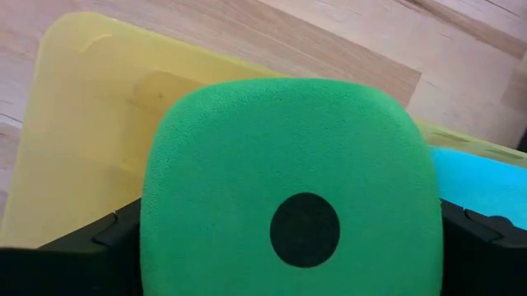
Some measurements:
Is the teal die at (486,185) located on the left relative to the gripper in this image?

No.

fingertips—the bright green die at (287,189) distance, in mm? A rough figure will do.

The gap is 47 mm.

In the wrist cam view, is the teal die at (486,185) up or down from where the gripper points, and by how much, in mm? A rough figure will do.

Looks like 4 mm up.

